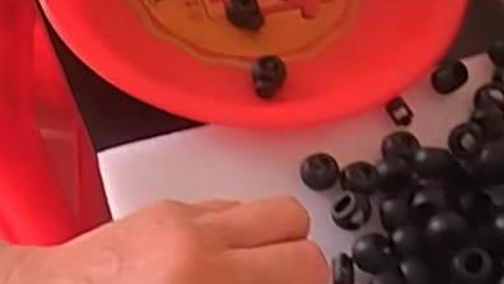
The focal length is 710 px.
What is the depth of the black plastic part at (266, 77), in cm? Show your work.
Edges: (268, 55), (268, 99)
Real size ≈ 2.3 cm
Size in the image = 99 - 55 = 44 px
Distance from the camera = focal length · real size / size in the image = 710 · 2.3 / 44 = 37.1 cm
